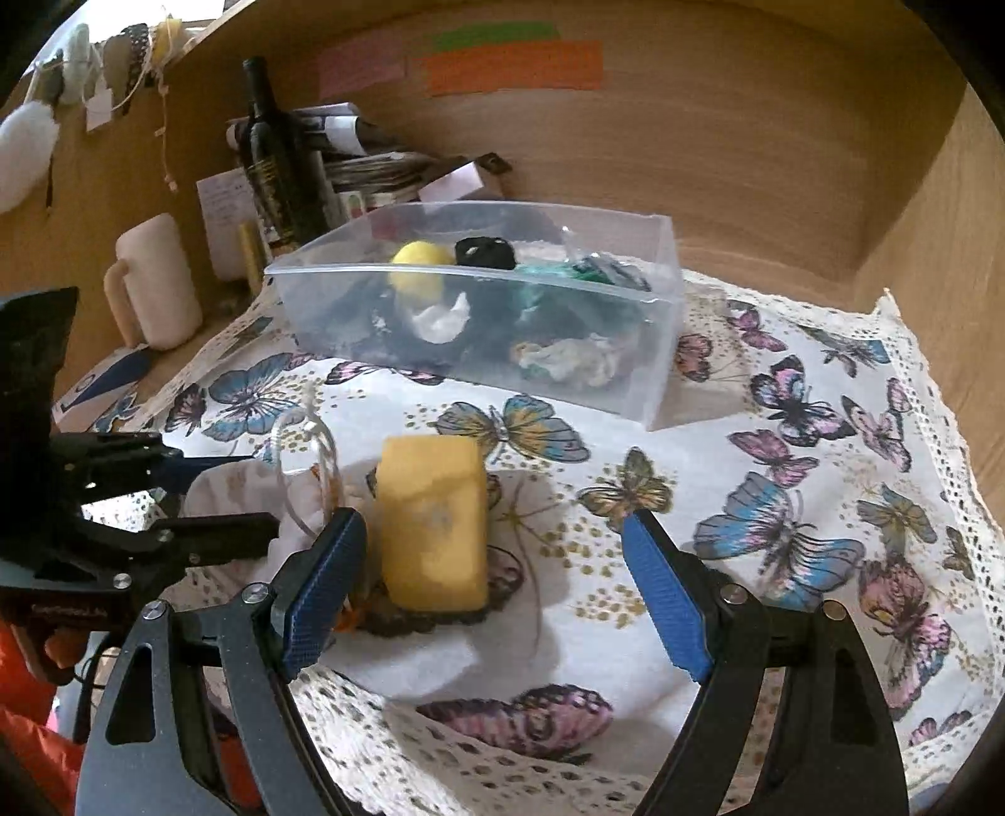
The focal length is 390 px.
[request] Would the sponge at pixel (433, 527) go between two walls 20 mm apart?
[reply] No.
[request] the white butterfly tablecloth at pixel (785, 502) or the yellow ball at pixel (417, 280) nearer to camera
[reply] white butterfly tablecloth
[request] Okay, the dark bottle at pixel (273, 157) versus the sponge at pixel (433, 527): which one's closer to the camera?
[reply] sponge
